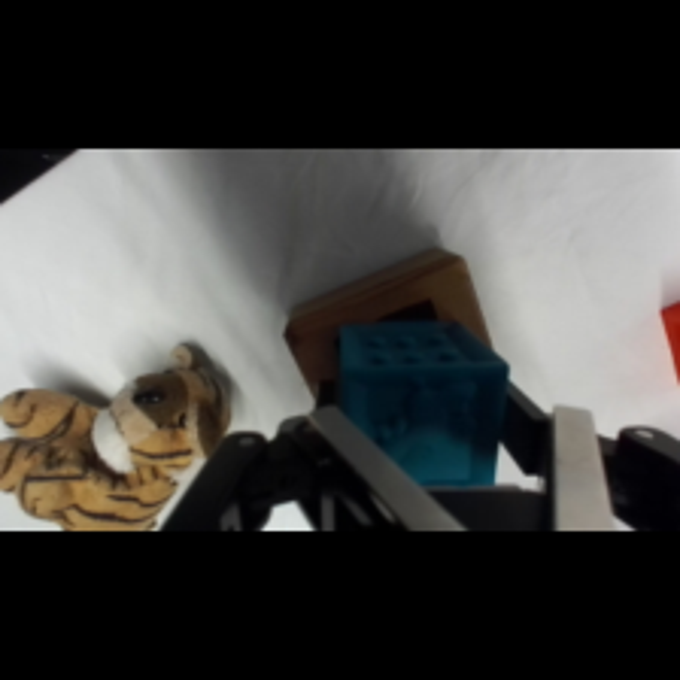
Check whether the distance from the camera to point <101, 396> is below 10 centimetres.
No.
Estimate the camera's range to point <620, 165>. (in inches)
It's about 7.0 inches away.
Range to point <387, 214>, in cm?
It's about 18.5 centimetres away.
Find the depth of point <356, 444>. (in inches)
The depth is 3.7 inches.
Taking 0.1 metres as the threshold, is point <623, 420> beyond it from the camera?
Yes.
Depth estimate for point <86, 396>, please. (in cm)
I'd estimate 21.5 centimetres.
